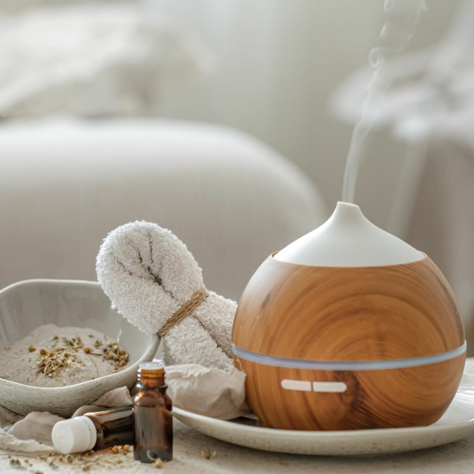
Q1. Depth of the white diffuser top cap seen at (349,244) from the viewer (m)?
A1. 0.764 metres or so.

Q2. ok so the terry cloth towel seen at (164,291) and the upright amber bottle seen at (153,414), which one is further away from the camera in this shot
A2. The terry cloth towel is the more distant one.

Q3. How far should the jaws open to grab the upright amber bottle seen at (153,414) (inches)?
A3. Close to 0.9 inches.

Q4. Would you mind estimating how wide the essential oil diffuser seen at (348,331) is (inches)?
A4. That'd be about 5.8 inches.

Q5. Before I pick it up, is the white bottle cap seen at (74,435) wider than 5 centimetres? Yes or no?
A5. No.

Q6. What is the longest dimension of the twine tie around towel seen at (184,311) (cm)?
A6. I'd guess 4.8 centimetres.

